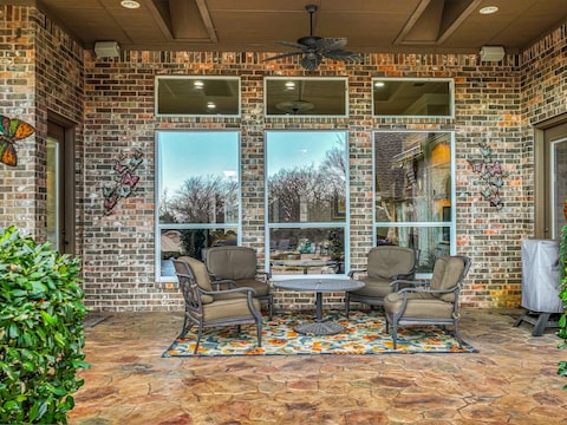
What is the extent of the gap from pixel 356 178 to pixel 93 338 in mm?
3968

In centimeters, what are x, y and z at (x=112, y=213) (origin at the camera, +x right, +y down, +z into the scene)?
(-239, 1, 681)

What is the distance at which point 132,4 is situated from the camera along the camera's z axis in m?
5.45

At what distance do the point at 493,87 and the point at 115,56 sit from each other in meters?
5.42

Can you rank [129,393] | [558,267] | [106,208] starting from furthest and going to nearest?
[106,208] → [558,267] → [129,393]

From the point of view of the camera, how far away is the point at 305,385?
379cm

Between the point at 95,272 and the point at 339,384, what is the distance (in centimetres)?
433

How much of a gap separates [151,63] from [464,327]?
547 centimetres

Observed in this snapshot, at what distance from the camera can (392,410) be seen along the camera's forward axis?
10.8 ft

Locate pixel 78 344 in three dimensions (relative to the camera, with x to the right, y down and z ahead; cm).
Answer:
(-89, 57, 212)

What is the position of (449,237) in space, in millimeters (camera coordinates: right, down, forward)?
(2431, 372, 6908)

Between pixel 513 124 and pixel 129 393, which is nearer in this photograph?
pixel 129 393

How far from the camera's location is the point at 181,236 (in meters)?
6.88

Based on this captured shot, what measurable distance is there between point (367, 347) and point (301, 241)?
236 cm

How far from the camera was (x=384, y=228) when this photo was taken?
6.93m

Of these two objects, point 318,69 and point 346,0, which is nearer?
point 346,0

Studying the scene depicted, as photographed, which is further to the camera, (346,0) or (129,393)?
(346,0)

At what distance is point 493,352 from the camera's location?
4640 millimetres

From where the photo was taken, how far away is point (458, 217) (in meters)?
6.87

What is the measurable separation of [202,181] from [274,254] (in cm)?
147

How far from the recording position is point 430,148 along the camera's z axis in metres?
6.95

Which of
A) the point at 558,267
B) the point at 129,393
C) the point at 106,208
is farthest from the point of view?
the point at 106,208

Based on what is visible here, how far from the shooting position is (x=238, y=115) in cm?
684
